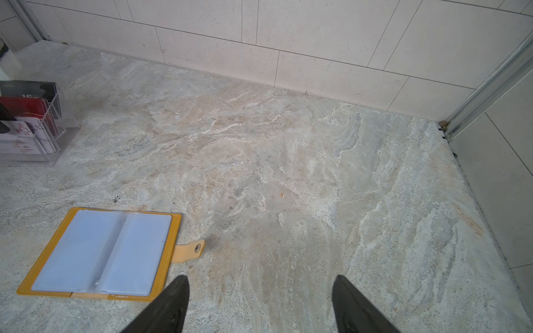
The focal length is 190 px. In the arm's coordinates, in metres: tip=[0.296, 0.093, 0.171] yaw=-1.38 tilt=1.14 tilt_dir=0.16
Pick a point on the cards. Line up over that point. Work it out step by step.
Cards: at (34, 109)
Spot straight below the gripper: (247, 316)
Error right in the picture ≈ -0.354 m
Error up in the picture ≈ 0.261 m
Picture right, in the arm's axes = (cos(yaw), sin(yaw)) = (cos(-1.38), sin(-1.38)) = (0.190, -0.982)
Picture up, in the arm's axes = (-sin(yaw), cos(yaw)) = (0.982, 0.190)
Move = error right × picture right + error up × picture up = -0.354 × (0.190, -0.982) + 0.261 × (0.982, 0.190) = (0.189, 0.397) m
Target = tip + move = (0.296, 0.093) + (0.189, 0.397) = (0.485, 0.490) m
Length of the move = √(0.189² + 0.397²) = 0.440 m
Already lined up (within 0.02 m)? 0.440 ≥ 0.02, so no
